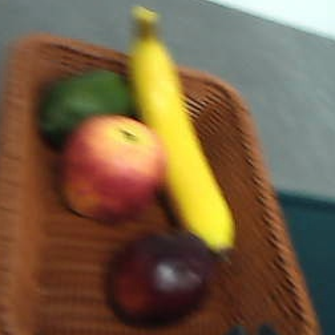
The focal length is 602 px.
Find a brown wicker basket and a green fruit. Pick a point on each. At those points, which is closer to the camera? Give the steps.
Brown wicker basket: at (20, 279), depth ≈ 33.5 cm
Green fruit: at (84, 98), depth ≈ 43.7 cm
Comparison: 33.5 < 43.7
Closer to the camera: brown wicker basket
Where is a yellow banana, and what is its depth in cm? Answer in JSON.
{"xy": [178, 152], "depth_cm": 45.3}
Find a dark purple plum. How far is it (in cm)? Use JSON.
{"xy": [158, 279], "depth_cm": 35.2}
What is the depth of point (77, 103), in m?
0.434
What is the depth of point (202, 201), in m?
0.435
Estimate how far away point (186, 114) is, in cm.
48.5
